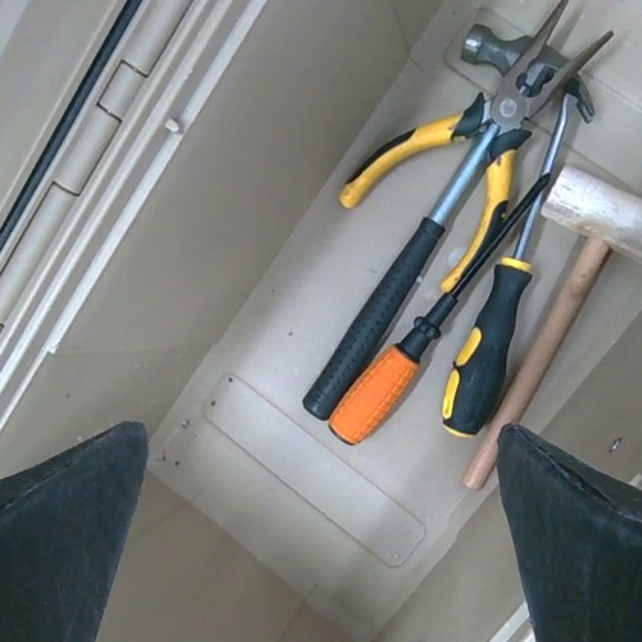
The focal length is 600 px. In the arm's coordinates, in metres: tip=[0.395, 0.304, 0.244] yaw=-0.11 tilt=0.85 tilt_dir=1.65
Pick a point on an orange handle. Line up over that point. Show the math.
Orange handle: at (377, 389)
Where the gripper would land: (405, 383)
Error right in the picture ≈ -0.016 m
Error up in the picture ≈ -0.004 m
Picture right, in the arm's axes = (cos(yaw), sin(yaw)) = (cos(-0.11), sin(-0.11)) = (0.994, -0.110)
Picture up, in the arm's axes = (-sin(yaw), cos(yaw)) = (0.110, 0.994)
Move = error right × picture right + error up × picture up = -0.016 × (0.994, -0.110) + (-0.004) × (0.110, 0.994) = (-0.016, -0.002) m
Target = tip + move = (0.395, 0.304) + (-0.016, -0.002) = (0.379, 0.302) m
Distance to move = √((-0.016)² + (-0.002)²) = 0.016 m
Lined up already (within 0.02 m)? 0.016 < 0.02, so yes
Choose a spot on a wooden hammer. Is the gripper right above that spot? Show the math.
Wooden hammer: at (615, 220)
Where the gripper would land: (405, 383)
Error right in the picture ≈ 0.110 m
Error up in the picture ≈ 0.088 m
Picture right, in the arm's axes = (cos(yaw), sin(yaw)) = (cos(-0.11), sin(-0.11)) = (0.994, -0.110)
Picture up, in the arm's axes = (-sin(yaw), cos(yaw)) = (0.110, 0.994)
Move = error right × picture right + error up × picture up = 0.110 × (0.994, -0.110) + 0.088 × (0.110, 0.994) = (0.119, 0.075) m
Target = tip + move = (0.395, 0.304) + (0.119, 0.075) = (0.514, 0.379) m
Distance to move = √(0.119² + 0.075²) = 0.141 m
Lined up (within 0.02 m)? 0.141 ≥ 0.02, so no
